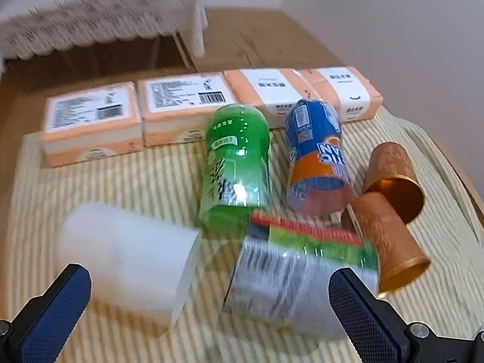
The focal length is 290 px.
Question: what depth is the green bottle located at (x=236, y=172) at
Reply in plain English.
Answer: In this image, the depth of the green bottle located at (x=236, y=172) is roughly 236 millimetres.

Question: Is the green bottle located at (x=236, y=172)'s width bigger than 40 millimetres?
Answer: Yes.

